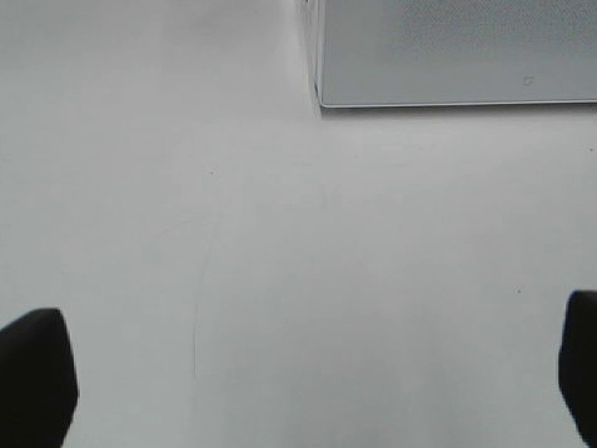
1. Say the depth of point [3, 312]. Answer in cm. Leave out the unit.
42
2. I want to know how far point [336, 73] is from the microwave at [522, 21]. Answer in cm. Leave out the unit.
15
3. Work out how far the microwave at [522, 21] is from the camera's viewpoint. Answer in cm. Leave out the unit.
47
